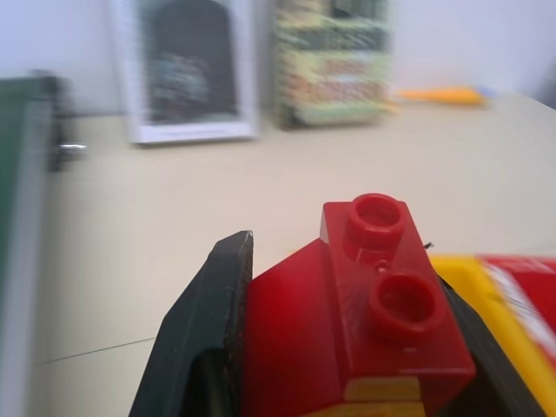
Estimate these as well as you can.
### What depth would a depth sensor at the camera report for pixel 469,340 in meters? Tell me briefly.
Roughly 0.067 m from the viewpoint.

### In three-dimensional space, how far apart are the small red plastic toy block at 377,303 and pixel 469,340 in meters? Tell me briefly.
roughly 0.024 m

### What's the camera depth reading for the small red plastic toy block at 377,303 in meters? Tell me briefly.
The depth is 0.059 m.

### How far from the camera would you say pixel 339,239 is in meters? Tell me briefly.
0.071 m from the camera.

### distance from pixel 397,208 to pixel 360,257 in meters? Tell me briefly.
The distance is about 0.013 m.

### I'd like the distance from the camera to pixel 360,257. Measure in meters. Tell me briefly.
I'd estimate 0.068 m.

### Distance of pixel 242,17 from the lens in meters? Tell me briefly.
I'd estimate 0.448 m.

